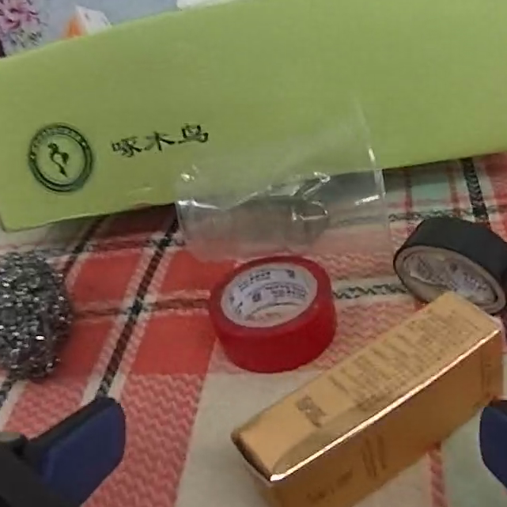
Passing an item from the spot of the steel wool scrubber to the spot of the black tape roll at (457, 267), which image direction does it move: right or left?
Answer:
Right.
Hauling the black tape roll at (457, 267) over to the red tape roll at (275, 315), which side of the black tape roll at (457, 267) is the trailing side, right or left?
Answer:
Right.
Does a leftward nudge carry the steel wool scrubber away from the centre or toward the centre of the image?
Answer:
Away from the centre.
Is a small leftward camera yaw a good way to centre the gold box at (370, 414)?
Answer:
No.
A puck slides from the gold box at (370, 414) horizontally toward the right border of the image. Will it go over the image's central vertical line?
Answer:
No.
